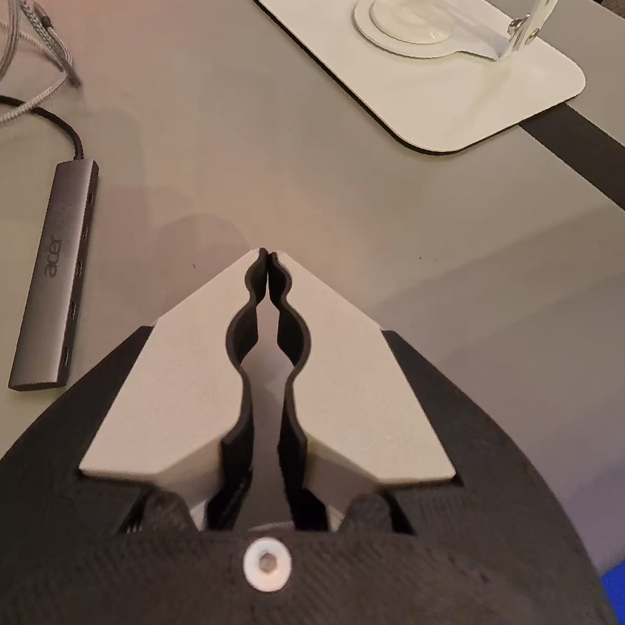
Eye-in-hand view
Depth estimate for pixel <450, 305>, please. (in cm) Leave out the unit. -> 20.3
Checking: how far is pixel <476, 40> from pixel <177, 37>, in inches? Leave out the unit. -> 8.5
